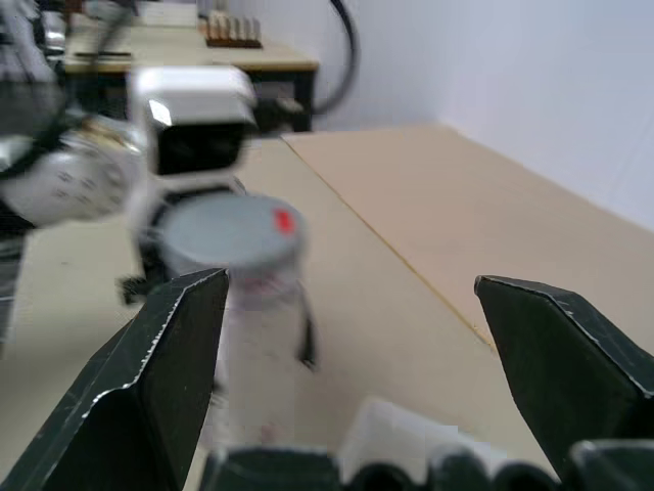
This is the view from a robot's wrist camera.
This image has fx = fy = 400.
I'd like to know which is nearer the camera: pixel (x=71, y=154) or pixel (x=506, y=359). Closer: pixel (x=506, y=359)
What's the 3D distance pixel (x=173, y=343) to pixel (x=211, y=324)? The distance is about 2.2 centimeters.
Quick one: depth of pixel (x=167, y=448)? The camera is 6.5 centimeters from pixel (x=167, y=448).
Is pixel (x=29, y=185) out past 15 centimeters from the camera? Yes.
